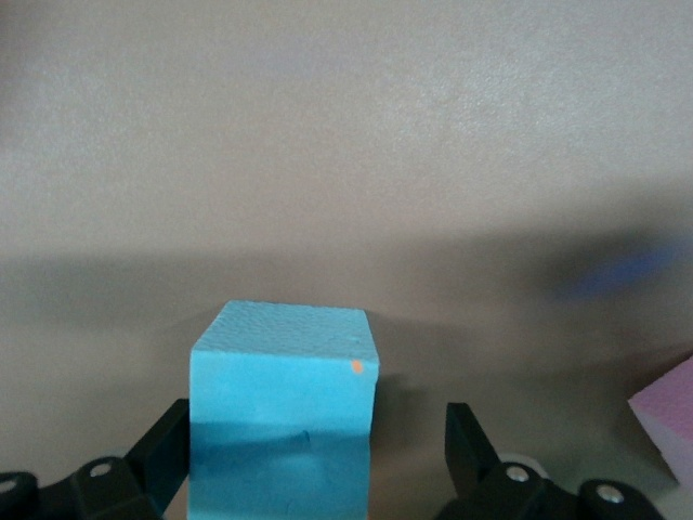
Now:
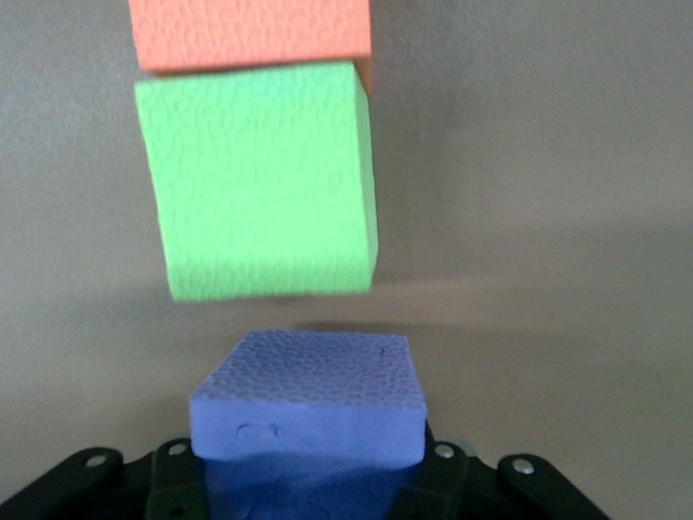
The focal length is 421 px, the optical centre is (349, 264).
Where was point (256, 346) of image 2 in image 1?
moved
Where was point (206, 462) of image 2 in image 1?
on the gripper
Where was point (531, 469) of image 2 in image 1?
on the gripper
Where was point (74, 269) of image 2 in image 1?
out of view
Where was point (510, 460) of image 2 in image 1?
on the gripper
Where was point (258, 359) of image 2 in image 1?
moved
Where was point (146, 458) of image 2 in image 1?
on the gripper
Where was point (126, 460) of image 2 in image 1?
on the gripper
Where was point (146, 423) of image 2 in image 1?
out of view
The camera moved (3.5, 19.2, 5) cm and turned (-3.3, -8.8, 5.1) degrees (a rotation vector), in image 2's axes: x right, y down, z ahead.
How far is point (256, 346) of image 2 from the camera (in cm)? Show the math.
Same point in image 1: it moved, so can't triangulate
Depth by eye ≈ 13.7 cm
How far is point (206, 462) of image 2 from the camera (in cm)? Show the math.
Same point in image 1: it moves with the camera, so can't triangulate
Depth by eye ≈ 10.5 cm
